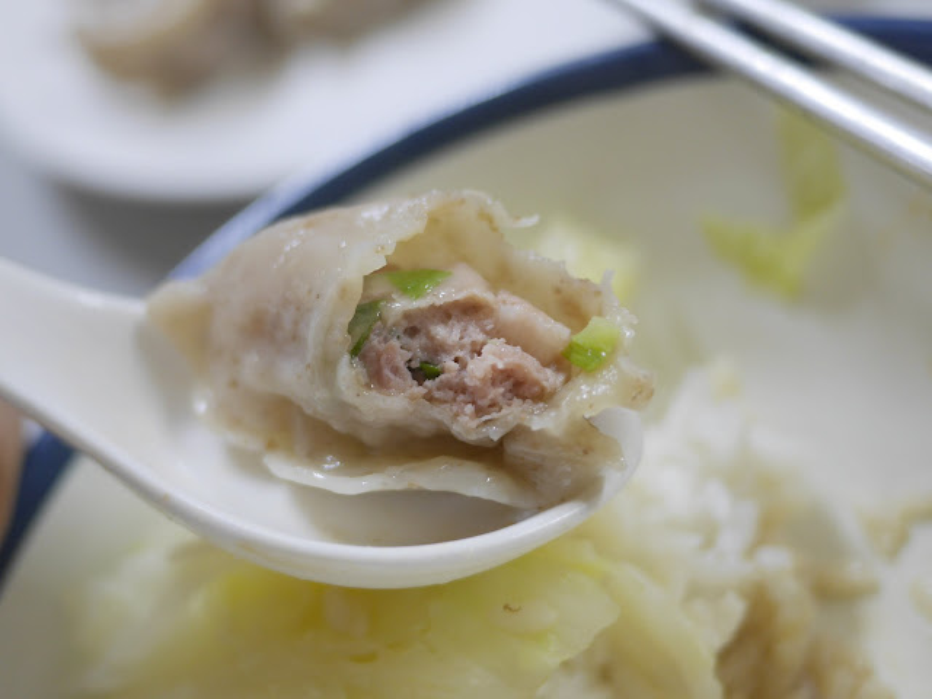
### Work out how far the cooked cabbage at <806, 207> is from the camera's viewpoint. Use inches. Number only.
8.0

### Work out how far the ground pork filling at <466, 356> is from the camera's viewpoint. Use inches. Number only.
5.4

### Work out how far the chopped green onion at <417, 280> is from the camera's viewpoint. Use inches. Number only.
5.6

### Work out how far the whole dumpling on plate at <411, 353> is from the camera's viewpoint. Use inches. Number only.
5.5

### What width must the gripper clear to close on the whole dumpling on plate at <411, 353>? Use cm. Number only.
3.0

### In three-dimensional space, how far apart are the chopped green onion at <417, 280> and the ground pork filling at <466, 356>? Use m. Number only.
0.010

